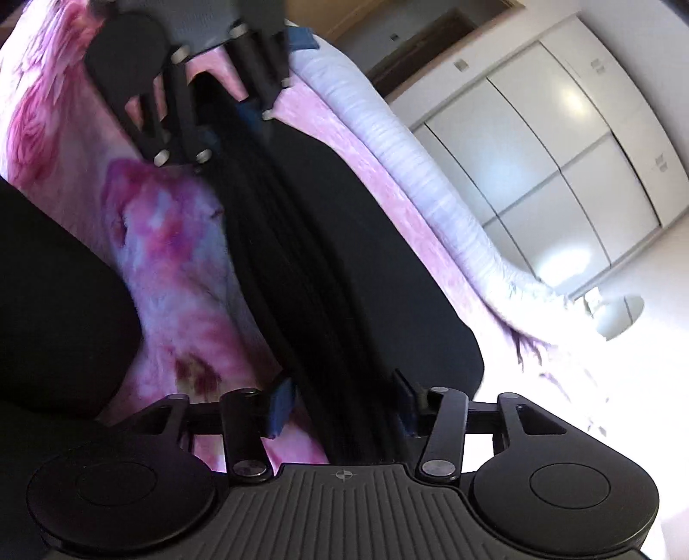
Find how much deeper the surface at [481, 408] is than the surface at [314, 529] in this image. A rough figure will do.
4 centimetres
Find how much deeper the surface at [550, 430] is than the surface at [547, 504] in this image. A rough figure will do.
3 centimetres
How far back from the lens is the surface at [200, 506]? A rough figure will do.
5 centimetres
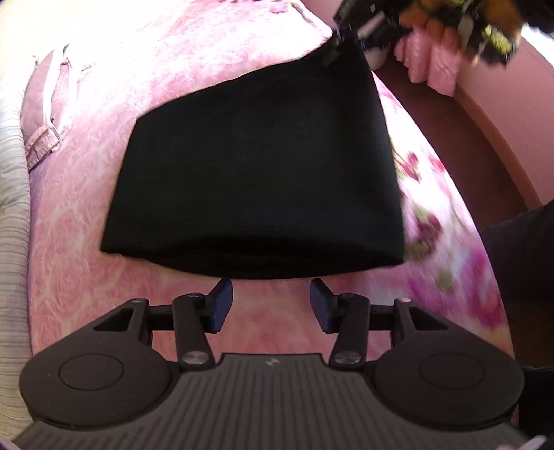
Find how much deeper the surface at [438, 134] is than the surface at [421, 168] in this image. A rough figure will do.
56 centimetres
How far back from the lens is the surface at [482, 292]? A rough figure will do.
19 centimetres
